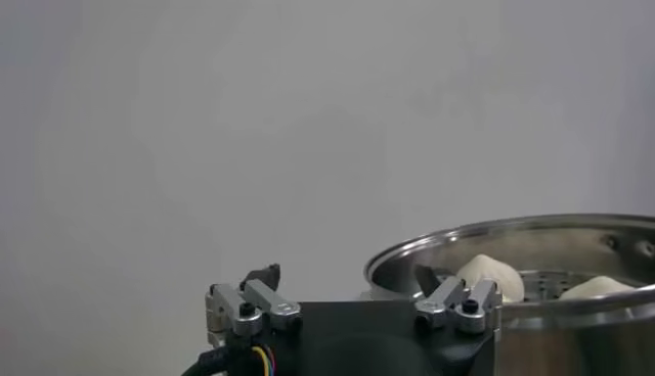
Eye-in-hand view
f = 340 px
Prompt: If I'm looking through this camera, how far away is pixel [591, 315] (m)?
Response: 0.195 m

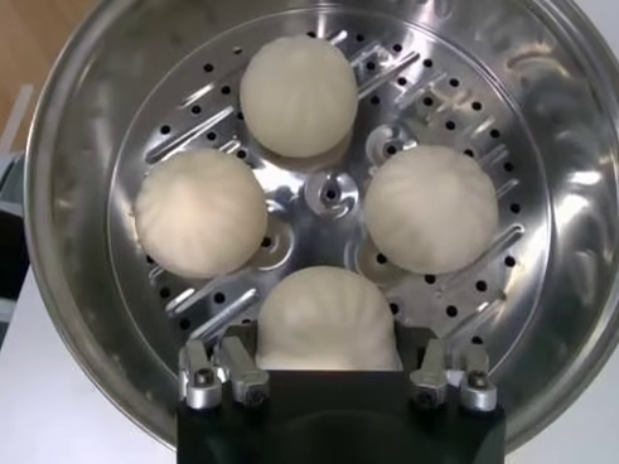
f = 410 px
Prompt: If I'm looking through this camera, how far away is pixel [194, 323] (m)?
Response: 0.246 m

